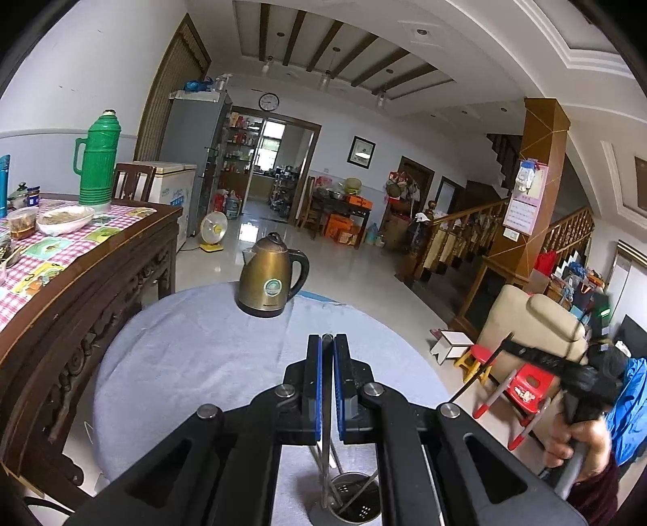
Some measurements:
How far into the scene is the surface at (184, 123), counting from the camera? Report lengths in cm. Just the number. 206.1
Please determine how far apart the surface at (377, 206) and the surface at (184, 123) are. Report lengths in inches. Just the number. 150.9
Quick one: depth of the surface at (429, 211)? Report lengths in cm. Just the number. 299.2
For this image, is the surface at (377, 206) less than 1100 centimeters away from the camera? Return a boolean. true
